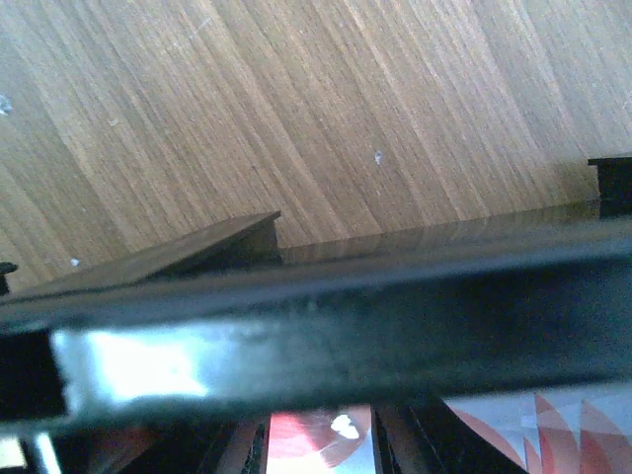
**Question:** What's the distance from my viewpoint to the spot at (x=417, y=178)?
[1] 19.2 centimetres
[2] 5.2 centimetres
[3] 2.7 centimetres
[4] 10.0 centimetres
**Answer:** 4

**Question:** How far back from the lens is the spot at (x=519, y=419)?
[1] 10.3 centimetres
[2] 6.0 centimetres
[3] 3.5 centimetres
**Answer:** 1

**Question:** How far into the scene is the spot at (x=440, y=38), counting from the camera?
[1] 9.4 centimetres
[2] 4.5 centimetres
**Answer:** 1

